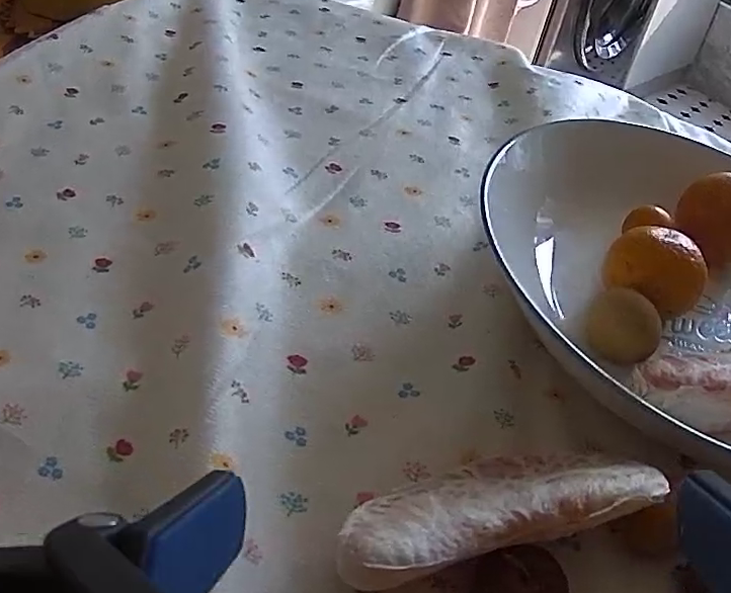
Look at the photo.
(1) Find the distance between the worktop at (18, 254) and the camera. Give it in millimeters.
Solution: Approx. 255 mm.
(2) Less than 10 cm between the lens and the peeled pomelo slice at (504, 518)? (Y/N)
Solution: N.
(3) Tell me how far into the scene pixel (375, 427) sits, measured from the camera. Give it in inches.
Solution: Approx. 9.2 in.
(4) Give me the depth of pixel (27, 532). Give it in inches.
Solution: Approx. 7.2 in.
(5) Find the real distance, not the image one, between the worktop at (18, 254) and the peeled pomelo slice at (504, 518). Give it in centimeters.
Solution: Approx. 19.2 cm.
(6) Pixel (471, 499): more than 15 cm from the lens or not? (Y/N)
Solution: Y.
